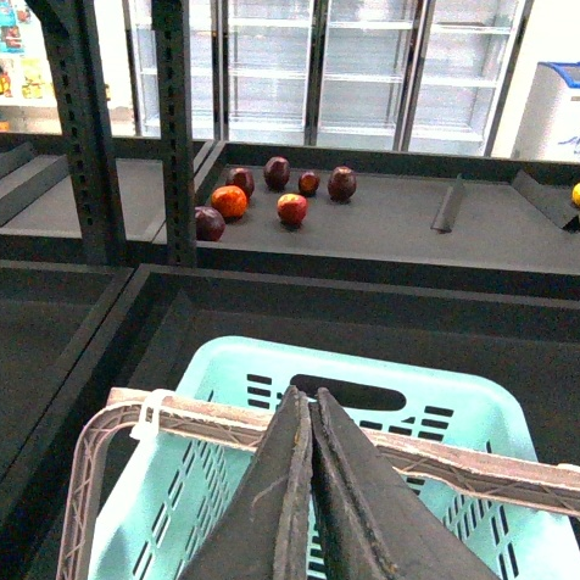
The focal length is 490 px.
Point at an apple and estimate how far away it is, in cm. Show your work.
Location: (293, 206)
Endpoints: (292, 194), (292, 224)
Span in pixels = 224 - 194 = 30 px
Real span ≈ 7.5 cm
Depth = focal length · real span / span in pixels = 490 · 7.5 / 30 = 122.5 cm
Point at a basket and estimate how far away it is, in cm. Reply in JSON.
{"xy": [173, 490], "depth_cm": 37.4}
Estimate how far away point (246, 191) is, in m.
1.322
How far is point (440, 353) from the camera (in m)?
0.781
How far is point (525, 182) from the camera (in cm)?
145.8
